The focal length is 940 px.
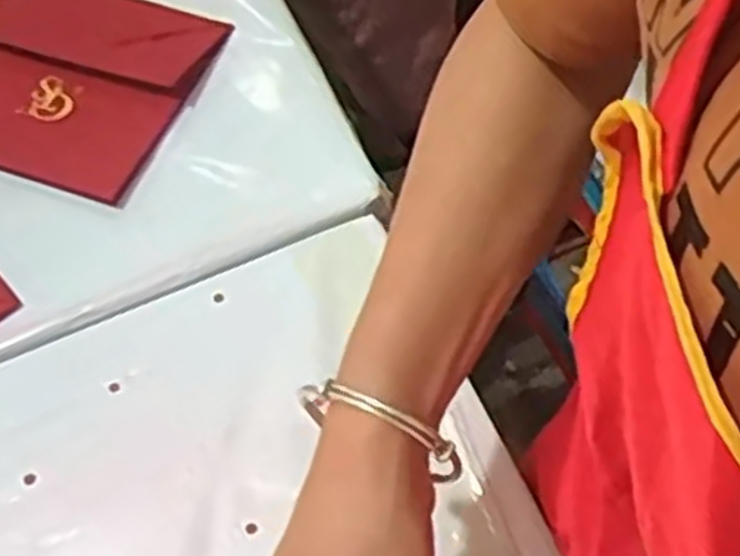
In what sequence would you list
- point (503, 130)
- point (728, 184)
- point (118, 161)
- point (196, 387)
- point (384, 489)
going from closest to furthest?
point (728, 184) < point (384, 489) < point (503, 130) < point (196, 387) < point (118, 161)

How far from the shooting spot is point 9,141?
0.54 meters

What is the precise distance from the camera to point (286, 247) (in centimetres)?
51.1

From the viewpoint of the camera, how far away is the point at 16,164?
538 mm

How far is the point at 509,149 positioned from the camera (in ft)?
1.09

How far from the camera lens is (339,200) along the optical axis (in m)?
0.52

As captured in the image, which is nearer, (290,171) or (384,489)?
(384,489)

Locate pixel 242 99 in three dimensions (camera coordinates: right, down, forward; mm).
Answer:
(-73, -105, 562)

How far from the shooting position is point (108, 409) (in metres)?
0.48

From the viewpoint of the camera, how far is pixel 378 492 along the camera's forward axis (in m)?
0.30

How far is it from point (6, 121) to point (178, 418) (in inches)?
8.07

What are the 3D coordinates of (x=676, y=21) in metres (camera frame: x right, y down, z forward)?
(0.068, -0.057, 0.200)

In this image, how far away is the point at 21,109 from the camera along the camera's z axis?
554 millimetres

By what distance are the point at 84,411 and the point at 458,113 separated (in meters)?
0.25

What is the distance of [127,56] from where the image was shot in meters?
0.56

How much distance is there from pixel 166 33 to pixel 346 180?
0.478 ft

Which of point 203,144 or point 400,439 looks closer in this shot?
point 400,439

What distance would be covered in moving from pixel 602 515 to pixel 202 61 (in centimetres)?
35.0

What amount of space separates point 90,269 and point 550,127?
27.0cm

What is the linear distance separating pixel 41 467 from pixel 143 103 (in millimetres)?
205

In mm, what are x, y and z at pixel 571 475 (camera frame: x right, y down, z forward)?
(87, 85, 398)

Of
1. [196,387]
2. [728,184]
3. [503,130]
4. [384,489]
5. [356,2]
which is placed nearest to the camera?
[728,184]

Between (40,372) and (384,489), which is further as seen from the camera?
(40,372)
